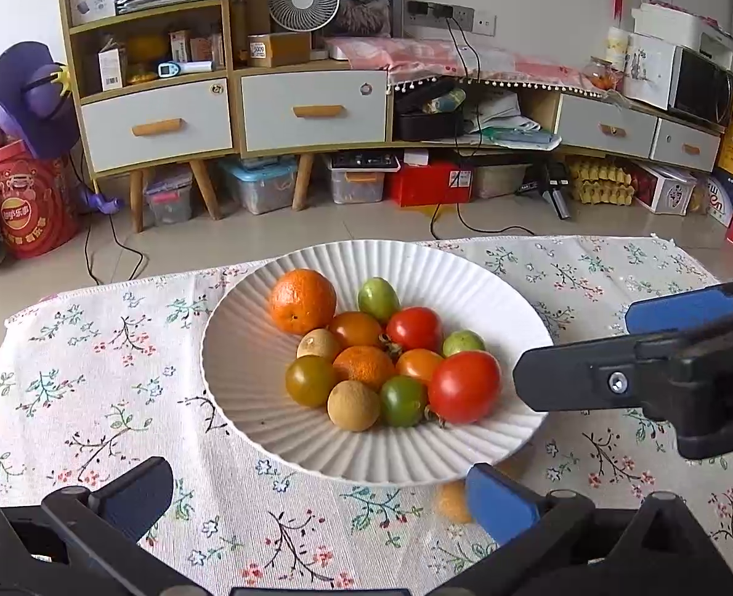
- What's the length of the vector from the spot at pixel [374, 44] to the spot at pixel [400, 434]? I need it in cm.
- About 112.4 cm.
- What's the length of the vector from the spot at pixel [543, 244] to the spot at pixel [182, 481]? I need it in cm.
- About 40.1 cm.
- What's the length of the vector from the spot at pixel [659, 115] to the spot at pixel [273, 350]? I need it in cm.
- About 166.5 cm.
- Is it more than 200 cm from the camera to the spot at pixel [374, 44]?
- No.
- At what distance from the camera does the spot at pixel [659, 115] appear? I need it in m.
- 1.299 m or so.
